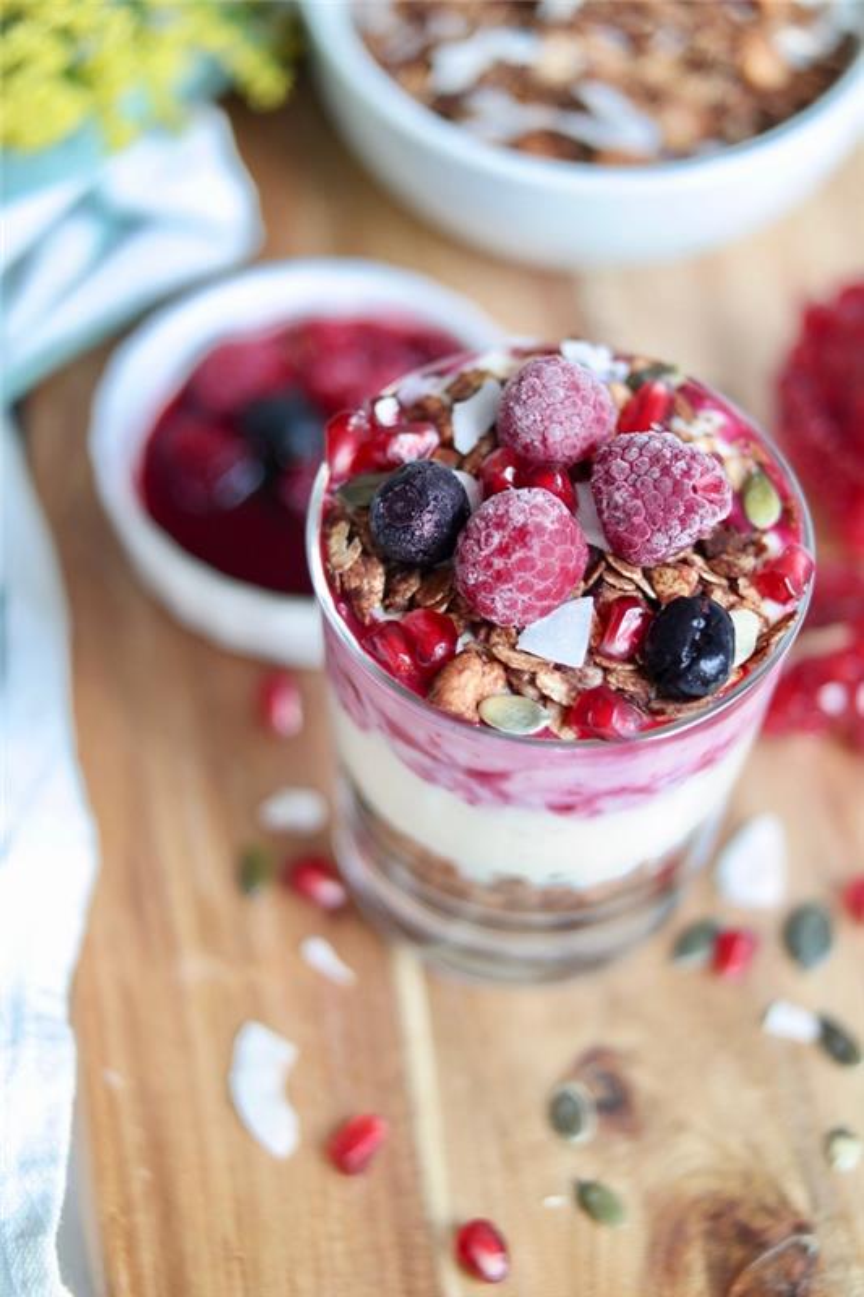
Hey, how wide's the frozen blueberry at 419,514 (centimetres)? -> 1.4 cm.
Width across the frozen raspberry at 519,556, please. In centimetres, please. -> 2.1 cm.
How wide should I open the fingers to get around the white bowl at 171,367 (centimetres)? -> 7.7 cm.
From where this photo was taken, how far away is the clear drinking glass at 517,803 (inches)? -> 14.9 in.
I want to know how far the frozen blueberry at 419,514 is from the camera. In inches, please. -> 14.4 in.
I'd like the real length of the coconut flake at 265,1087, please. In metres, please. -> 0.025 m.
